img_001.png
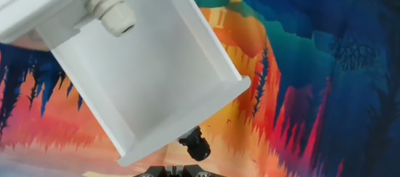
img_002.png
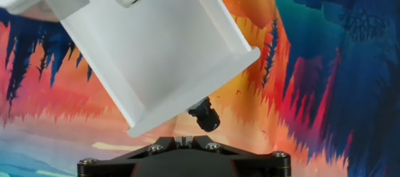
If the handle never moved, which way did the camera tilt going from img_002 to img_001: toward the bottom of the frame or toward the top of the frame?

Toward the top of the frame.

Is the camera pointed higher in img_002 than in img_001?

No.

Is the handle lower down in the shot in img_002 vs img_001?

No.

